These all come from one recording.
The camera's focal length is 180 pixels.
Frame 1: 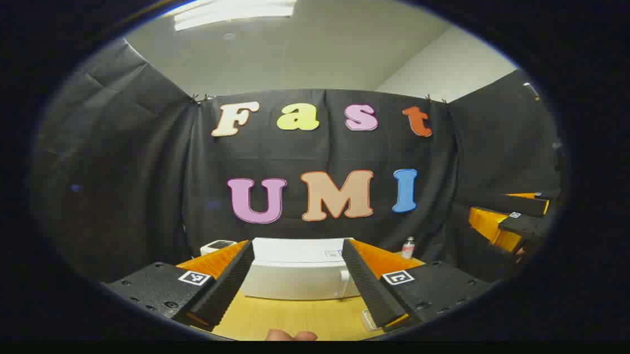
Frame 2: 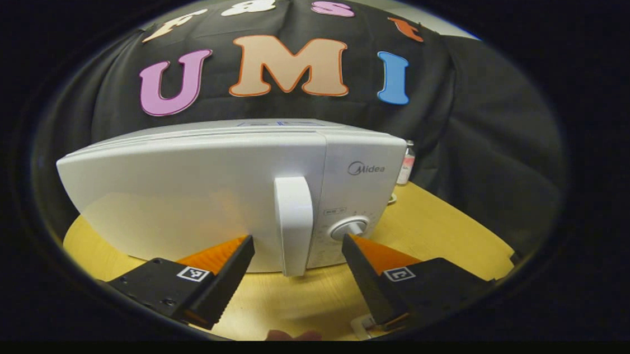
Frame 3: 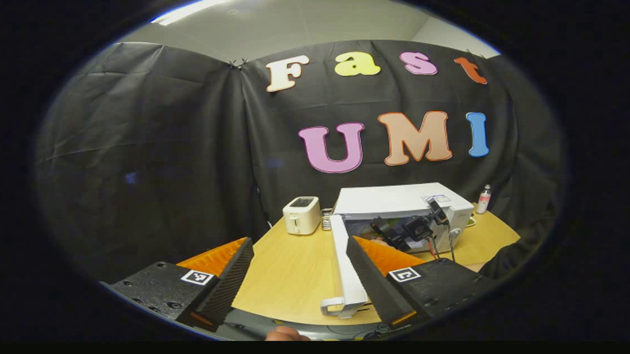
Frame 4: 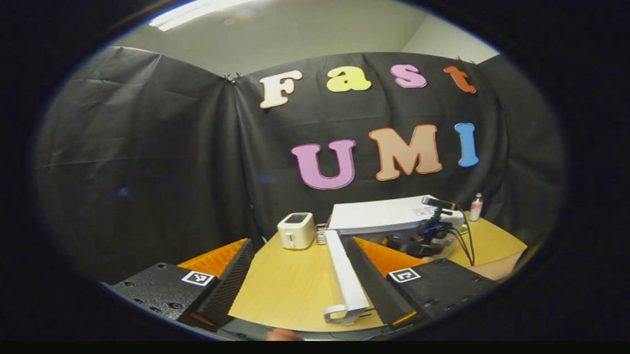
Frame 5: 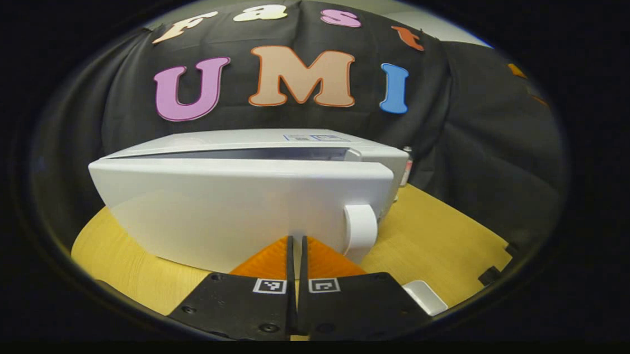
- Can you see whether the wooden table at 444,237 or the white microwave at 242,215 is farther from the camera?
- Comparing the white microwave at 242,215 and the wooden table at 444,237, the more distant object is the wooden table.
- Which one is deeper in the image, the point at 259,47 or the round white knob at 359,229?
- Between the round white knob at 359,229 and the point at 259,47, the more distant from the lens is the point at 259,47.
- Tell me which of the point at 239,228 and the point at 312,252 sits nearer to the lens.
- Out of the point at 239,228 and the point at 312,252, closest to the camera is the point at 312,252.
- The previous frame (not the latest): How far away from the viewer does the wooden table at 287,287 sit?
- The depth of the wooden table at 287,287 is 52.2 centimeters.
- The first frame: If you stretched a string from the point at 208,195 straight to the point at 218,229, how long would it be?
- The vector from the point at 208,195 to the point at 218,229 has a length of 18.1 centimeters.
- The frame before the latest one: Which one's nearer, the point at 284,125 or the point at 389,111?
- In the depth comparison of the point at 284,125 and the point at 389,111, the closer one is the point at 389,111.
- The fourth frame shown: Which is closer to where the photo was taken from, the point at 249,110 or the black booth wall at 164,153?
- The nearer to the camera, of the point at 249,110 and the black booth wall at 164,153, is the black booth wall at 164,153.
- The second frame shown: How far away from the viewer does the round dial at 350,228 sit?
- The z-distance from the camera to the round dial at 350,228 is 15.9 centimeters.
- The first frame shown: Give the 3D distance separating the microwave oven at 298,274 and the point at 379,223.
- Taking depth into account, the microwave oven at 298,274 and the point at 379,223 are 47.5 centimeters apart.
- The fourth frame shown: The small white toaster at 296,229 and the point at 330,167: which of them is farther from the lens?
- For the small white toaster at 296,229 versus the point at 330,167, the deeper object is the point at 330,167.
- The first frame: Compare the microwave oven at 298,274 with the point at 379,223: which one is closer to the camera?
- For the microwave oven at 298,274 versus the point at 379,223, closer to the camera is the microwave oven at 298,274.
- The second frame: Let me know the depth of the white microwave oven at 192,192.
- The z-distance from the camera to the white microwave oven at 192,192 is 10.7 centimeters.
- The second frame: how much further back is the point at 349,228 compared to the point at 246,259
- The distance from the camera to the point at 349,228 minus the distance to the point at 246,259 comes out to 4.4 centimeters.
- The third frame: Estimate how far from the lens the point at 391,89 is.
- The distance between the lens and the point at 391,89 is 70.9 centimeters.
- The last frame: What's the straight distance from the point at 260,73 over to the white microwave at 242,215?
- Straight-line distance, the point at 260,73 to the white microwave at 242,215: 54.2 centimeters.
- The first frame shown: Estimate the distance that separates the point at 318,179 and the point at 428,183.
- The straight-line distance between the point at 318,179 and the point at 428,183 is 53.3 centimeters.
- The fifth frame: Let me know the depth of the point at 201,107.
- The depth at the point at 201,107 is 47.2 centimeters.
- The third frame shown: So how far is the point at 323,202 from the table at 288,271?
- The distance of the point at 323,202 from the table at 288,271 is about 49.1 centimeters.
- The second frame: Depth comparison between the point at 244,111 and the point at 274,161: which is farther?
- Between the point at 244,111 and the point at 274,161, the object deeper in the scene is the point at 244,111.
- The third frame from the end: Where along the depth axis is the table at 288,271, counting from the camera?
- In camera coordinates, the table at 288,271 has a depth of 55.0 centimeters.
